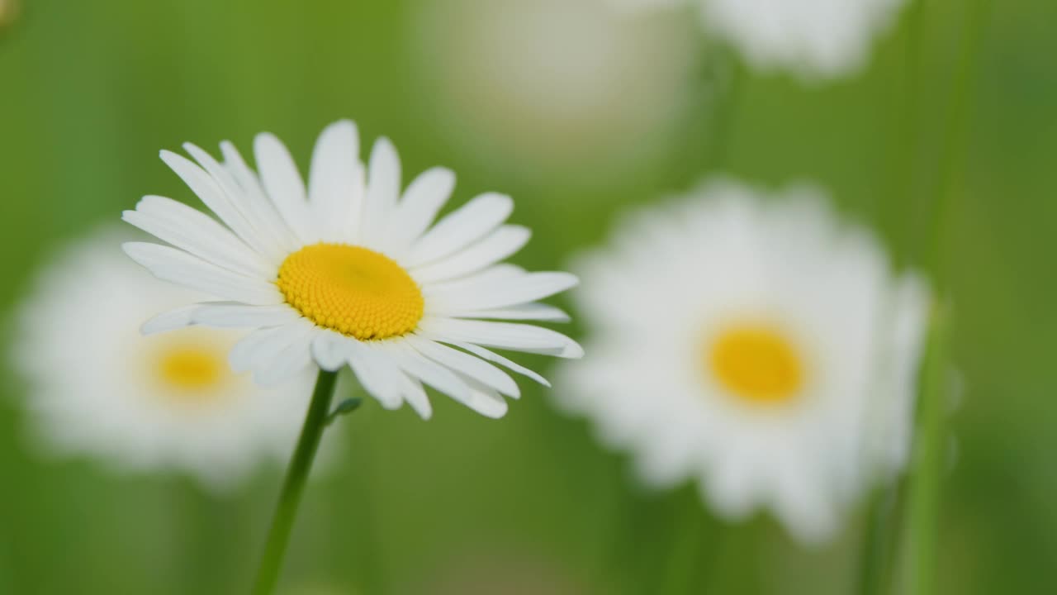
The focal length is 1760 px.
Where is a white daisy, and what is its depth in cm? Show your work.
Location: (352, 271)
Edges: (127, 211), (580, 350)
Apparent size = sqrt((580 - 127)**2 + (350 - 211)**2) = 474 px
Real size ~ 4.9 cm
Distance from the camera = focal length * real size / apparent size = 1760 * 4.9 / 474 = 18.2 cm
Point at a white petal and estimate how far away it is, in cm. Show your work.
Location: (502, 337)
Edges: (419, 324), (582, 349)
Apparent size = sqrt((582 - 419)**2 + (349 - 324)**2) = 165 px
Real size ~ 1.7 cm
Distance from the camera = focal length * real size / apparent size = 1760 * 1.7 / 165 = 18.1 cm
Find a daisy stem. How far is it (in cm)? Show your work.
Location: (295, 484)
Edges: (259, 594), (331, 372)
Apparent size = sqrt((331 - 259)**2 + (594 - 372)**2) = 233 px
Real size ~ 2.1 cm
Distance from the camera = focal length * real size / apparent size = 1760 * 2.1 / 233 = 15.9 cm
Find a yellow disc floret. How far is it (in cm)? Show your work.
Location: (351, 290)
Edges: (279, 268), (422, 312)
Apparent size = sqrt((422 - 279)**2 + (312 - 268)**2) = 150 px
Real size ~ 1.5 cm
Distance from the camera = focal length * real size / apparent size = 1760 * 1.5 / 150 = 17.6 cm
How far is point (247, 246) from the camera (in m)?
0.181
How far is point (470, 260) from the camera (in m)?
0.196
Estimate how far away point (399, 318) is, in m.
0.181
